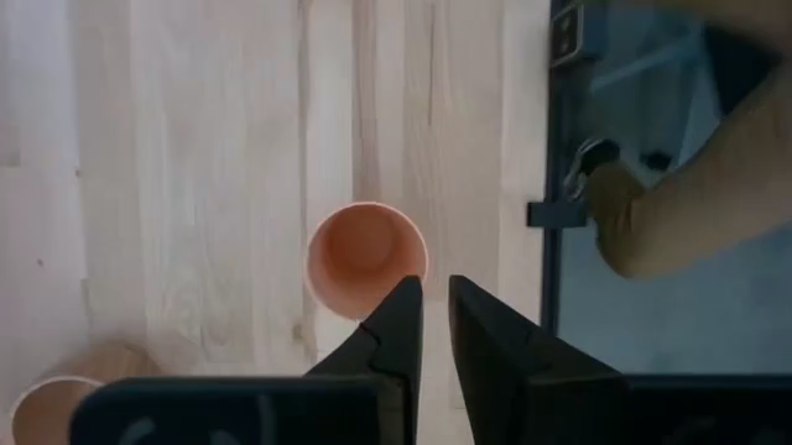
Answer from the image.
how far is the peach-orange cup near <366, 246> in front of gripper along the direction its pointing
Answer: Still 0.246 m.
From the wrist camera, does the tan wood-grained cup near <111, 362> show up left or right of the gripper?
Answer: Should be left.
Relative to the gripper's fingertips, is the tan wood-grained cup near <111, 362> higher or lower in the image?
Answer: In the image, the tan wood-grained cup near <111, 362> appears lower than the gripper's fingertips.
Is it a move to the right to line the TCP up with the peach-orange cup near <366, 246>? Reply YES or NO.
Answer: NO.
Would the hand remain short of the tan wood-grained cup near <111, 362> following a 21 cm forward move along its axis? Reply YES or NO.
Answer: NO.
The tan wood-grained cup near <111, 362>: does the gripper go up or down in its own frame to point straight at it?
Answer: The gripper should go down.
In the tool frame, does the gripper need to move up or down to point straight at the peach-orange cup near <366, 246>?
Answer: Move down.
